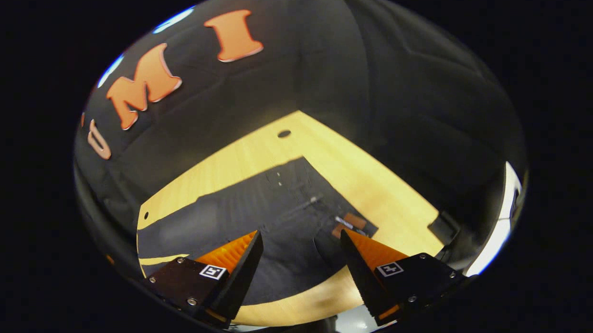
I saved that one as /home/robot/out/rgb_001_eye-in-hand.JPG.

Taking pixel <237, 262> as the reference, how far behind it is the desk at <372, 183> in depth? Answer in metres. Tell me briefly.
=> Roughly 0.284m.
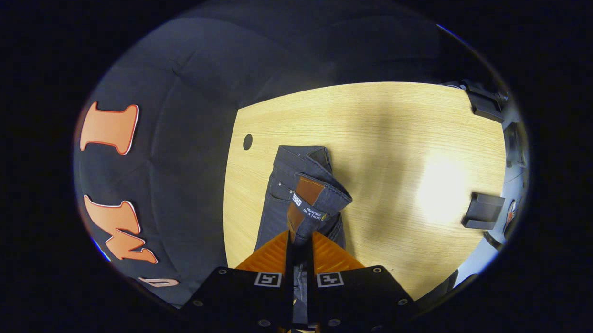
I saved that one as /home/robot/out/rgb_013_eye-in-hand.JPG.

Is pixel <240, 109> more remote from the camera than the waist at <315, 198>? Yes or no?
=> Yes.
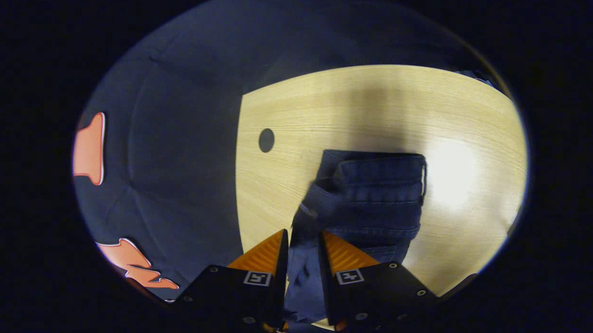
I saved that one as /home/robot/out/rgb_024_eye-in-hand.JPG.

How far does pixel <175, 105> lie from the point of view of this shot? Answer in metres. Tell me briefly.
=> Roughly 0.228m from the viewpoint.
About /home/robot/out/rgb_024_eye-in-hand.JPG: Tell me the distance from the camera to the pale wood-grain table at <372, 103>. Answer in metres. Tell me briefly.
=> Roughly 0.183m from the viewpoint.
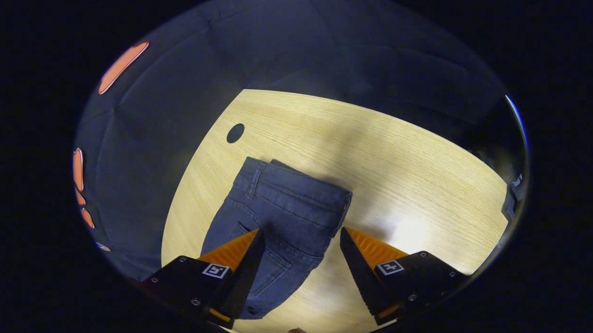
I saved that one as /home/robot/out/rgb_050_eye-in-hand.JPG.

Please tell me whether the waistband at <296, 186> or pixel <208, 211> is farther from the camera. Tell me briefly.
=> Pixel <208, 211>, I'd say.
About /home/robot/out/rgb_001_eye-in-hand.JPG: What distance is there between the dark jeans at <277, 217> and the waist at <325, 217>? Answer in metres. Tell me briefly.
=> Estimated: 0.114m.
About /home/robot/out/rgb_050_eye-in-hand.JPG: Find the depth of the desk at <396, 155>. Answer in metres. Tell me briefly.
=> The desk at <396, 155> sits about 0.185m away.
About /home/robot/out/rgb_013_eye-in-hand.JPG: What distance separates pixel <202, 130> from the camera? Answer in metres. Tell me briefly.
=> It's about 0.436m away.
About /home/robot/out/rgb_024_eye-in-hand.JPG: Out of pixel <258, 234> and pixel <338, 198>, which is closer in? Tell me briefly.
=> Pixel <338, 198>, by the look of it.
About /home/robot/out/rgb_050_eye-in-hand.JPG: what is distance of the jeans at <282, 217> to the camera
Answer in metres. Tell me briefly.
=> Looks like 0.194m.
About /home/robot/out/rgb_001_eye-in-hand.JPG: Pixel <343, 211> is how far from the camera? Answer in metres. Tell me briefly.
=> Somewhere near 0.326m.
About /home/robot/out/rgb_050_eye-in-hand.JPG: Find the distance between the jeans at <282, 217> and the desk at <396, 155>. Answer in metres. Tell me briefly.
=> Estimated: 0.189m.
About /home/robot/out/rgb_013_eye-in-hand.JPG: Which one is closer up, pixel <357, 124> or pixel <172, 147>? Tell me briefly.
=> Looks like pixel <357, 124>.
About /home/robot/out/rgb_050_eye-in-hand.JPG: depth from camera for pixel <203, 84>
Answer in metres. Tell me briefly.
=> Estimated at 0.277m.
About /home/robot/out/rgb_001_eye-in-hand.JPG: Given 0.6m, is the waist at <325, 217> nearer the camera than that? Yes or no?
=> Yes.
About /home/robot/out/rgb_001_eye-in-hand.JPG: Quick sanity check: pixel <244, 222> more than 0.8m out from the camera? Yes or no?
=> No.
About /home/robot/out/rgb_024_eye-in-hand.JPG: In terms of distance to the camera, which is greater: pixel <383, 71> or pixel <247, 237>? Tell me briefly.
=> Pixel <247, 237> is further away.
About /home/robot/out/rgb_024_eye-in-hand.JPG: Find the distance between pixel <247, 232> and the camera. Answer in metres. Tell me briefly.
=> It's about 0.423m away.
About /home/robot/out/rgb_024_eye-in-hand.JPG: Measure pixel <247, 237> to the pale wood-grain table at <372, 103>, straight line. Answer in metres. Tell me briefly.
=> Somewhere around 0.520m.
